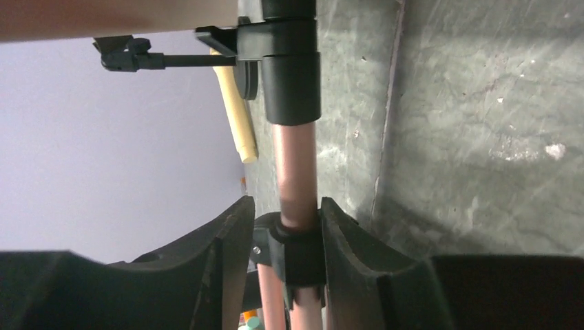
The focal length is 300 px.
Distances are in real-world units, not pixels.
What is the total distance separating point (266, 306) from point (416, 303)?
16.3 cm

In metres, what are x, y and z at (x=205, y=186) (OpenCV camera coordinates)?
(-0.221, 0.055, 0.719)

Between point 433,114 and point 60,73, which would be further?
point 60,73

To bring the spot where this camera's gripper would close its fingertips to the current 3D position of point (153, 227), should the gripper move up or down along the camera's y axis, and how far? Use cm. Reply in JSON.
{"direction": "down", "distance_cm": 13.7}

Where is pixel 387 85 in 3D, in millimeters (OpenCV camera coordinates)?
(40, -34, 131)

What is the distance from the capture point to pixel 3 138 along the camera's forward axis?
0.544m

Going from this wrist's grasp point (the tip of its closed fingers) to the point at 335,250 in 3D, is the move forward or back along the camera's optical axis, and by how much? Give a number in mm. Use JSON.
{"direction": "back", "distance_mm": 68}

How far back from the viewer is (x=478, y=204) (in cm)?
9.5

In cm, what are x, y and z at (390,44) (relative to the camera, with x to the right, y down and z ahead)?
(3.9, -5.1, 12.6)

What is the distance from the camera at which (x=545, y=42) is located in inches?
2.78

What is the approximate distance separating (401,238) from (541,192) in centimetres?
6.9

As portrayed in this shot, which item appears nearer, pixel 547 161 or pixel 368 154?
pixel 547 161

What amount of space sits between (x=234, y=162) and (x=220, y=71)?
0.833 ft

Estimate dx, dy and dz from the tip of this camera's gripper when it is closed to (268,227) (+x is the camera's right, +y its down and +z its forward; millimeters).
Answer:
(-10, 15, 9)

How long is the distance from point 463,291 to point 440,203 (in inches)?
3.47

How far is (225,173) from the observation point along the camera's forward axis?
0.721 m

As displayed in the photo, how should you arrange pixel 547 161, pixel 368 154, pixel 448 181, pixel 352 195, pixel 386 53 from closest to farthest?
pixel 547 161
pixel 448 181
pixel 386 53
pixel 368 154
pixel 352 195

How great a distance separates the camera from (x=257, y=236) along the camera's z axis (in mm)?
164

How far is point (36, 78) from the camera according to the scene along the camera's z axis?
1.713 ft

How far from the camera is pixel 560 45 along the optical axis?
68 millimetres

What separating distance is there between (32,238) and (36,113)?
0.282 m

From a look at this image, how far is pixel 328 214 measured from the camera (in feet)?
0.368

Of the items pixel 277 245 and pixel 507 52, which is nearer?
pixel 507 52

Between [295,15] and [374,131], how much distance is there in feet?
0.220

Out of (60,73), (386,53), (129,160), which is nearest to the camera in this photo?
(386,53)

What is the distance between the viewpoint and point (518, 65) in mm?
77

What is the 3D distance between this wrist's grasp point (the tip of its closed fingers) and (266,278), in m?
0.055
